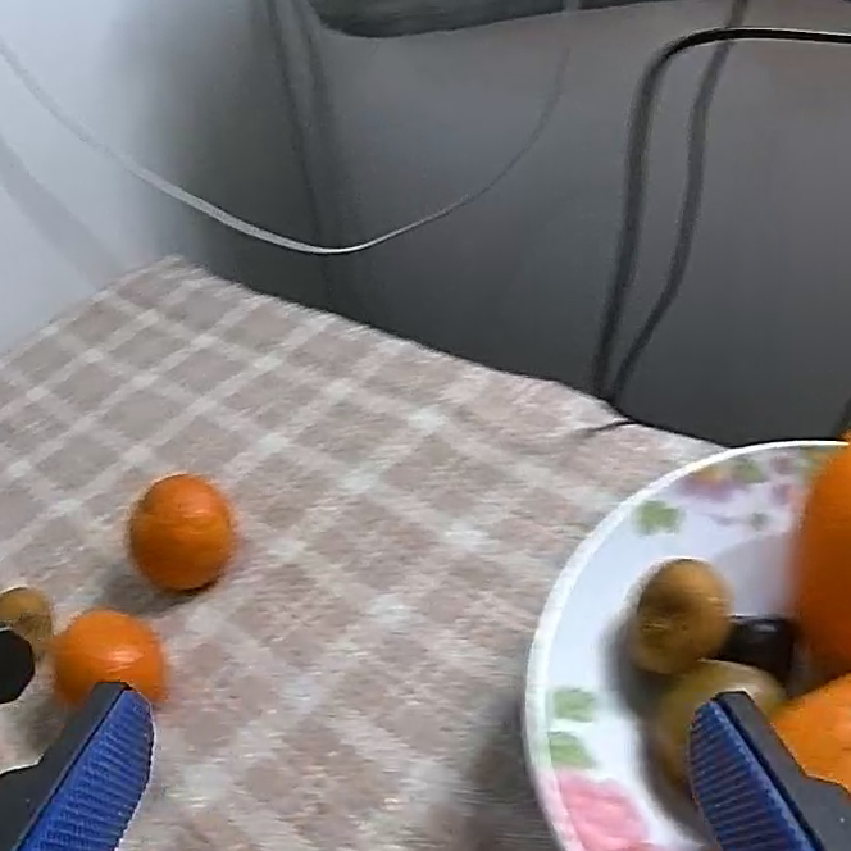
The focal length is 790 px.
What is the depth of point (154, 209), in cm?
46.5
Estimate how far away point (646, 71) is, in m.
0.335
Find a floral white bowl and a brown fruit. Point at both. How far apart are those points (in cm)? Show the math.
Floral white bowl: at (632, 837), depth ≈ 15.8 cm
Brown fruit: at (681, 623), depth ≈ 18.2 cm
Gap in the image plane ≈ 4.7 cm
Depth gap = 18.2 − 15.8 = 2.4 cm
Straight-line distance = √(gap in the image plane² + depth gap²) = √(4.7² + 2.4²) = 5.3 cm
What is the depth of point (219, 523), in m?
0.257
